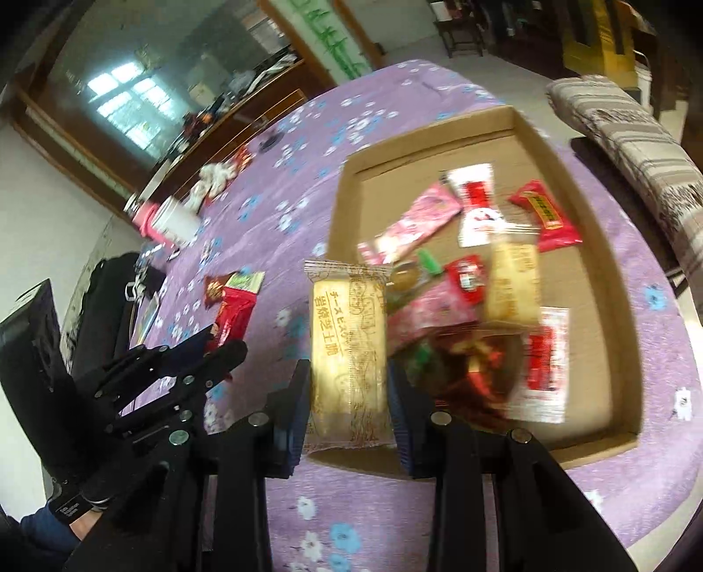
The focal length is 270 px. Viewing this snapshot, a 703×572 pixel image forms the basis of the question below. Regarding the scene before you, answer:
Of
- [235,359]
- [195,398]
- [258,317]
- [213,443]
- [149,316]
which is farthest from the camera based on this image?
[149,316]

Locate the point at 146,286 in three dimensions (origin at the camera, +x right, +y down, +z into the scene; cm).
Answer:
(-48.7, -2.2, 51.5)

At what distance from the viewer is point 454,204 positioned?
0.206 m

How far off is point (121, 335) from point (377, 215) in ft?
4.785

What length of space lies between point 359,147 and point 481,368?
0.355m

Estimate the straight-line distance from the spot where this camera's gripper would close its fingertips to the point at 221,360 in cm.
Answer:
8.4

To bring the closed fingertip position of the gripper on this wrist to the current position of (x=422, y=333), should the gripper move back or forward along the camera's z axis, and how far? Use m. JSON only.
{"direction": "forward", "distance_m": 0.041}

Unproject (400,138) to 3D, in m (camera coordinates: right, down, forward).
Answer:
(0.056, -0.171, 0.255)

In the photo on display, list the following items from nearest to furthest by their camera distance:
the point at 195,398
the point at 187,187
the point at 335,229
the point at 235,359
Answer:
the point at 195,398, the point at 235,359, the point at 335,229, the point at 187,187

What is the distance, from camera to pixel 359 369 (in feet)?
0.386

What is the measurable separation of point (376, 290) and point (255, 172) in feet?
1.698

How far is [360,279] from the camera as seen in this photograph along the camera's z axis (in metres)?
0.133

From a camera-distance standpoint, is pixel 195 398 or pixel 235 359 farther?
pixel 235 359

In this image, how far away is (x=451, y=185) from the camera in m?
0.219

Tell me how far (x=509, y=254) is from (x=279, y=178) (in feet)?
1.351

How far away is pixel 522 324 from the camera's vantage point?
0.433ft

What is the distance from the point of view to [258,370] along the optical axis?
262mm

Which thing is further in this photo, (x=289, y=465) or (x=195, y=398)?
(x=195, y=398)

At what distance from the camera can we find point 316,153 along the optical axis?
0.421 meters

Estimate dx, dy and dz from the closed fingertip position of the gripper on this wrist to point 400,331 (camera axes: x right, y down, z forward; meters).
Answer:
(0.034, -0.012, 0.050)

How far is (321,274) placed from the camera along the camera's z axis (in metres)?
0.134

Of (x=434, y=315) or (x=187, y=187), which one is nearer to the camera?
(x=434, y=315)

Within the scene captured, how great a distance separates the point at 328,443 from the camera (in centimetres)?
10.8

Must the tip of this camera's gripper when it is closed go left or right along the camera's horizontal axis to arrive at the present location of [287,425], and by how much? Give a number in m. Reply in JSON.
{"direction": "left", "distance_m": 0.020}

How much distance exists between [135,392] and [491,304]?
0.245 metres

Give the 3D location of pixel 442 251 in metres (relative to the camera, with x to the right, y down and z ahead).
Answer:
(0.075, -0.036, 0.207)

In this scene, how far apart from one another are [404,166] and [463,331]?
21.4 centimetres
